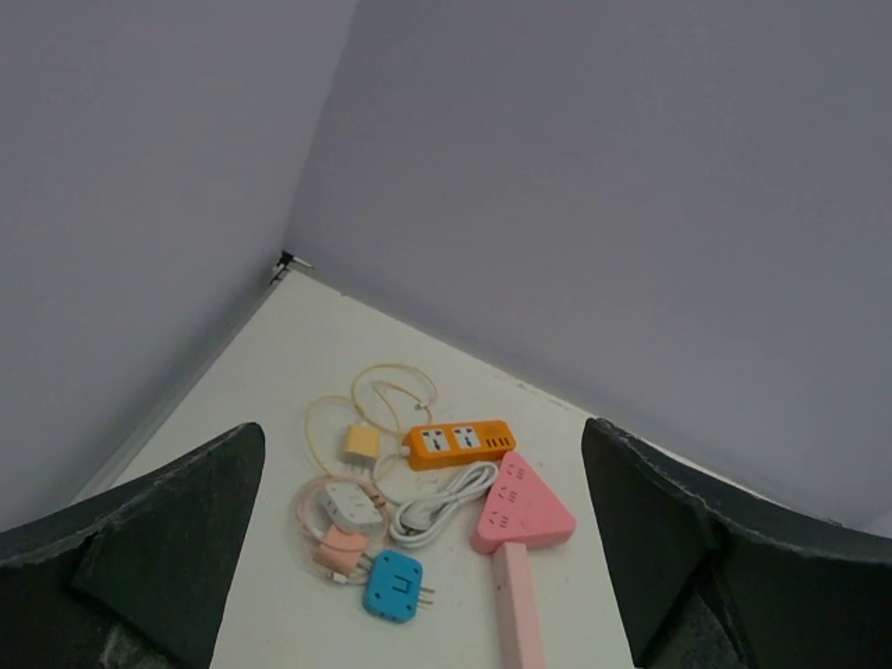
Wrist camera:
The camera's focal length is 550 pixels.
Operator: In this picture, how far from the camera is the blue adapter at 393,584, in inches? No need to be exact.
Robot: 22 inches
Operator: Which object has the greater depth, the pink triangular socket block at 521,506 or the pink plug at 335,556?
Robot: the pink triangular socket block
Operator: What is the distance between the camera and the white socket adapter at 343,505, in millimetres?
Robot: 579 millimetres
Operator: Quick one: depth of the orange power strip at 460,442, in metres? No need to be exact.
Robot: 0.72 metres
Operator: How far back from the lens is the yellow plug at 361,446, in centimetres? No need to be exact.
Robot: 66 centimetres
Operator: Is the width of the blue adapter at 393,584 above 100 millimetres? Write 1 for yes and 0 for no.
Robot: 0
